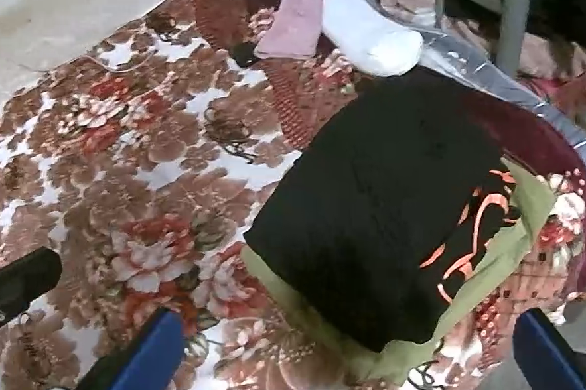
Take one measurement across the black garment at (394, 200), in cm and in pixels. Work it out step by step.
Physical size ≈ 30.7 cm
Opposite edges: (319, 312), (459, 106)
Apparent size = √((459 - 319)² + (312 - 106)²) = 249 px
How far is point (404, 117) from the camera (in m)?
0.495
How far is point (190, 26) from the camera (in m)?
1.025
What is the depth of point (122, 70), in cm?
95.8
